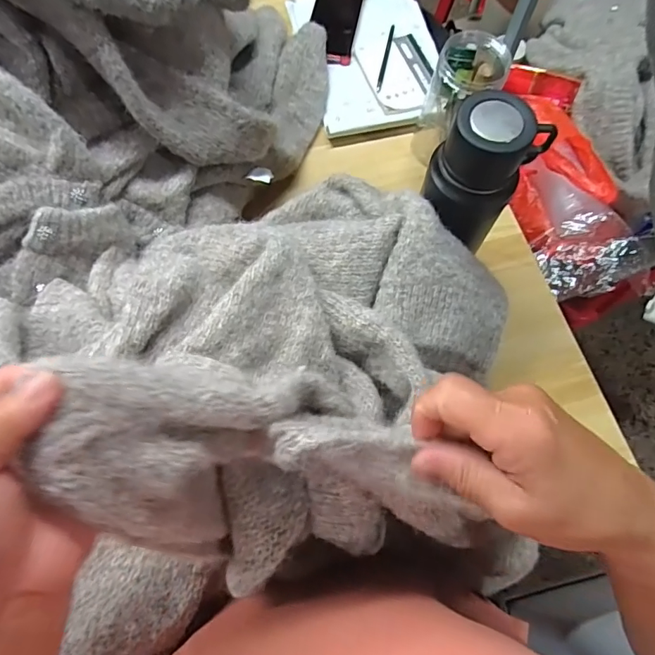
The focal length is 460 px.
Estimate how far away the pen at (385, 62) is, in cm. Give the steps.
Edge pixels: (393, 24), (377, 92)
Real size across the line of sight ≈ 10.8 cm
Apparent size = sqrt((393 - 377)^2 + (92 - 24)^2) = 70 px
Distance = focal length * real size / apparent size = 460 * 10.8 / 70 = 71.0 cm
